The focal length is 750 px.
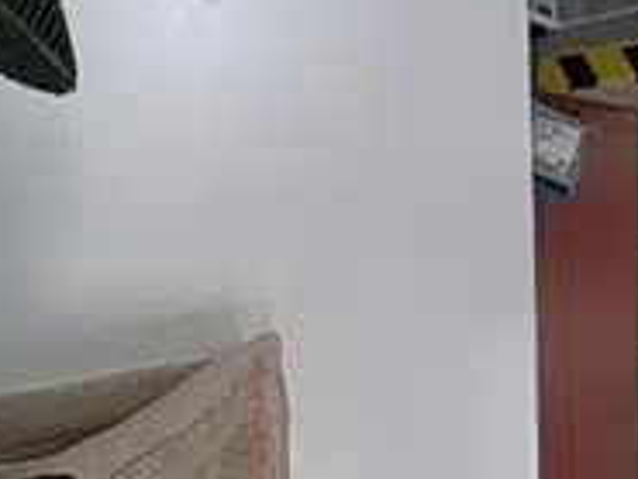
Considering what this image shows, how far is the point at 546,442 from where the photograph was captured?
2.241m

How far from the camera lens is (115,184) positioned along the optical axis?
26.1cm

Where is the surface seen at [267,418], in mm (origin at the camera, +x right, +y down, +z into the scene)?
(-19, 68, 282)

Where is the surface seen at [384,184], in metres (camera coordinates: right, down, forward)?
(0.032, -0.026, 0.359)

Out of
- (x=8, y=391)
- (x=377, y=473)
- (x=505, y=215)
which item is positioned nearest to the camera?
(x=8, y=391)

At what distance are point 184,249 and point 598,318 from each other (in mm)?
2459

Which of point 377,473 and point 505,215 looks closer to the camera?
point 377,473

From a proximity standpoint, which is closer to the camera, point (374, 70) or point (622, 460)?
point (374, 70)

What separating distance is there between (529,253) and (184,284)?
24.6 cm

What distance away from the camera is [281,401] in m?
0.289

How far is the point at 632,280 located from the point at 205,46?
8.994 feet

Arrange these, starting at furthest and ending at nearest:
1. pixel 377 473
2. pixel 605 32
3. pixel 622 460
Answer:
pixel 622 460 > pixel 605 32 > pixel 377 473

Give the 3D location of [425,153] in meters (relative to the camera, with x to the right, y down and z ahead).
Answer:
(0.055, -0.043, 0.381)

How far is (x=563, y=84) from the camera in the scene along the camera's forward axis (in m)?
2.090

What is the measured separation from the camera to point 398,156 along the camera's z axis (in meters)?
0.365

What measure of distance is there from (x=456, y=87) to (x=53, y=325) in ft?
0.801

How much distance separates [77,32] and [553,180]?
6.251ft

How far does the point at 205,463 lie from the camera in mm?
267

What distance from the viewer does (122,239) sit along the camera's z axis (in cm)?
26.3

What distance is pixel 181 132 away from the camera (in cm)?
27.9

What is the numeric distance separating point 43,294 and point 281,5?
15.1 cm

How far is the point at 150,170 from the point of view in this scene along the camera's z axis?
27.1 centimetres

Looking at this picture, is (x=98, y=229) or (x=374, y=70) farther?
(x=374, y=70)
